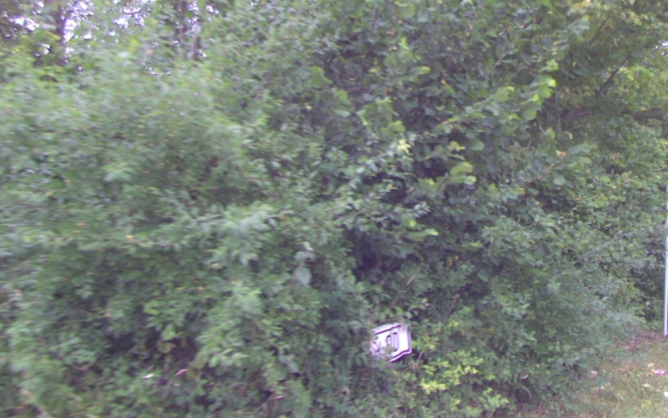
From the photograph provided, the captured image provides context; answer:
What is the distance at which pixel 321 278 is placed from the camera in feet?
12.6

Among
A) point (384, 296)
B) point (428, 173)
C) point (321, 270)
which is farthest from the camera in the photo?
point (428, 173)

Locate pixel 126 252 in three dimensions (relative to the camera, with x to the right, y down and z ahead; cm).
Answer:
(-87, 18, 274)

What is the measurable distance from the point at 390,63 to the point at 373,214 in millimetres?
916

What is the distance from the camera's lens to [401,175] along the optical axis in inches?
162

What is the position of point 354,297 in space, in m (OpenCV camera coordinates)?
(0.13, 0.54, 4.11)

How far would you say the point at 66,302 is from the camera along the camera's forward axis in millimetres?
3270

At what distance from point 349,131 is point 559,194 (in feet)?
7.67

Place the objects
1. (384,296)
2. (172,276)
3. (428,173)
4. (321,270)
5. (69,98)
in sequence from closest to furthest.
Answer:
(69,98) < (172,276) < (321,270) < (384,296) < (428,173)

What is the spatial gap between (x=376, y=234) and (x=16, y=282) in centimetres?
201

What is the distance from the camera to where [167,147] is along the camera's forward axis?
122 inches

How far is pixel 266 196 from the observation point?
3507 millimetres

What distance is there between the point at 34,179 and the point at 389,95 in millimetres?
2088

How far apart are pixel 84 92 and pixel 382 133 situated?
1.65 m

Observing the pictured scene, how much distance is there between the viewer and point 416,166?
4312 millimetres

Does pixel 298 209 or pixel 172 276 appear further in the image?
pixel 298 209

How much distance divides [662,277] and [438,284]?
779cm

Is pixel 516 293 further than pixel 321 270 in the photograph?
Yes

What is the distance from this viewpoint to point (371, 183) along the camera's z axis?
4.26 m

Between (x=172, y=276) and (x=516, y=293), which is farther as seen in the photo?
(x=516, y=293)

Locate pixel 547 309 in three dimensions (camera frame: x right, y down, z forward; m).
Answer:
(1.60, 0.72, 4.86)

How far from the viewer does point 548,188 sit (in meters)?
5.47

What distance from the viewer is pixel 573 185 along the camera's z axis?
595cm
